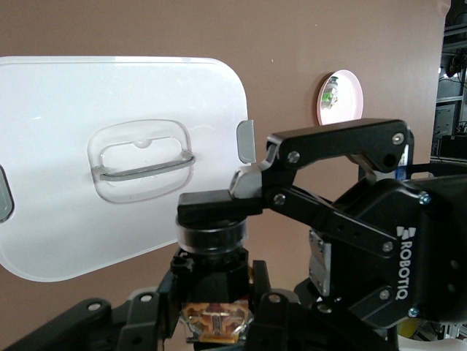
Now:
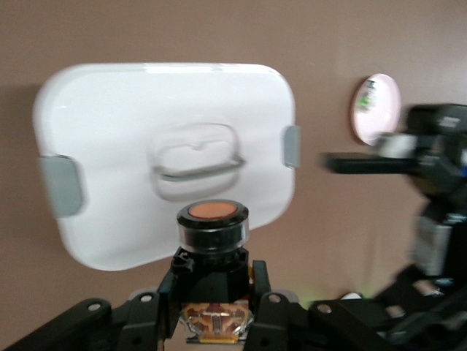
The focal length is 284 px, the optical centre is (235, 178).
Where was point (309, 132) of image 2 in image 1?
[273, 129]
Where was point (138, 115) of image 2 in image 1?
[71, 112]
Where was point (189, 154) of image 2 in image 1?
[133, 152]
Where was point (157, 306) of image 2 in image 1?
on the gripper
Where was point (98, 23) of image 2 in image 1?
[33, 15]
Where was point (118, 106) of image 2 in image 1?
[47, 102]
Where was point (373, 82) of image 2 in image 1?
[336, 79]
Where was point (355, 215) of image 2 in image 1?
hidden
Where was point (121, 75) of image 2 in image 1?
[48, 68]
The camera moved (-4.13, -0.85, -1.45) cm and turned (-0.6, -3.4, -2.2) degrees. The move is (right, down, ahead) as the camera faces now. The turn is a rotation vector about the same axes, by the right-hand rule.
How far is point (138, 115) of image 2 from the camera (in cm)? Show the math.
Same point in image 1: (71, 112)
Lens distortion: small
Without the rotation = (71, 112) rotated by (0.6, 3.4, 2.2) degrees = (95, 105)
Disparity in x = 95 - 138 = -43 px
Pixels from centre = 95 - 235 = -140 px
Depth = (focal length * move right - pixels from centre * move ahead) / disparity = (284 * (-4.13) - (-140) * (-1.45)) / (-43) = (-1172.92 - 203) / (-43) = -1375.92 / (-43) = 32.0 cm
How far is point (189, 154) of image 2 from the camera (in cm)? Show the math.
Same point in image 1: (133, 152)
Lens distortion: small
Without the rotation = (133, 152) rotated by (0.6, 3.4, 2.2) degrees = (153, 146)
Disparity in x = 153 - 189 = -36 px
Pixels from centre = 153 - 235 = -82 px
Depth = (focal length * move right - pixels from centre * move ahead) / disparity = (284 * (-4.13) - (-82) * (-1.45)) / (-36) = (-1172.92 - 118.9) / (-36) = -1291.82 / (-36) = 35.9 cm
